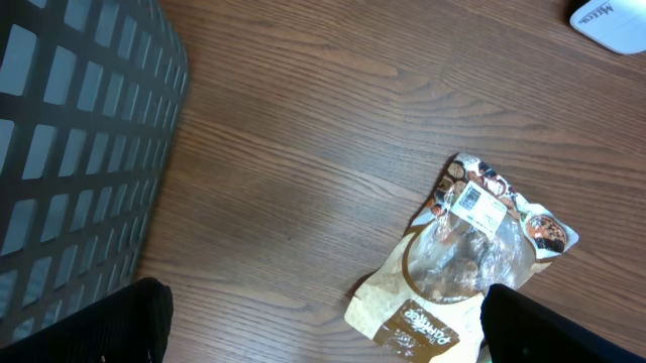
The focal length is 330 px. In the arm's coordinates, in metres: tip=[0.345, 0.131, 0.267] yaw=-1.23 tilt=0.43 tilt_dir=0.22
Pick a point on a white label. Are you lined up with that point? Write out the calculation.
White label: at (478, 208)
Spot straight below the gripper: (309, 204)
Error right in the picture ≈ 0.180 m
Error up in the picture ≈ 0.002 m
Picture right, in the arm's axes = (cos(yaw), sin(yaw)) = (cos(-1.23), sin(-1.23)) = (0.334, -0.942)
Picture up, in the arm's axes = (-sin(yaw), cos(yaw)) = (0.942, 0.334)
Move = error right * picture right + error up * picture up = 0.180 * (0.334, -0.942) + 0.002 * (0.942, 0.334) = (0.062, -0.169) m
Target = tip + move = (0.345, 0.131) + (0.062, -0.169) = (0.407, -0.038) m
Length of the move = sqrt(0.062^2 + (-0.169)^2) = 0.180 m
Lined up (within 0.02 m)? 0.180 >= 0.02, so no
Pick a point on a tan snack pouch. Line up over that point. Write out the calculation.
Tan snack pouch: at (482, 238)
Spot straight below the gripper: (309, 204)
Error right in the picture ≈ 0.184 m
Error up in the picture ≈ -0.030 m
Picture right, in the arm's axes = (cos(yaw), sin(yaw)) = (cos(-1.23), sin(-1.23)) = (0.334, -0.942)
Picture up, in the arm's axes = (-sin(yaw), cos(yaw)) = (0.942, 0.334)
Move = error right * picture right + error up * picture up = 0.184 * (0.334, -0.942) + (-0.030) * (0.942, 0.334) = (0.033, -0.183) m
Target = tip + move = (0.345, 0.131) + (0.033, -0.183) = (0.378, -0.052) m
Length of the move = sqrt(0.033^2 + (-0.183)^2) = 0.186 m
Lined up before moving (within 0.02 m)? 0.186 >= 0.02, so no
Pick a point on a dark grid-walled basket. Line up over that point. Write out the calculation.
Dark grid-walled basket: at (95, 69)
Spot straight below the gripper: (309, 204)
Error right in the picture ≈ -0.121 m
Error up in the picture ≈ 0.093 m
Picture right, in the arm's axes = (cos(yaw), sin(yaw)) = (cos(-1.23), sin(-1.23)) = (0.334, -0.942)
Picture up, in the arm's axes = (-sin(yaw), cos(yaw)) = (0.942, 0.334)
Move = error right * picture right + error up * picture up = -0.121 * (0.334, -0.942) + 0.093 * (0.942, 0.334) = (0.047, 0.145) m
Target = tip + move = (0.345, 0.131) + (0.047, 0.145) = (0.392, 0.276) m
Length of the move = sqrt(0.047^2 + 0.145^2) = 0.152 m
Lined up before moving (within 0.02 m)? 0.152 >= 0.02, so no
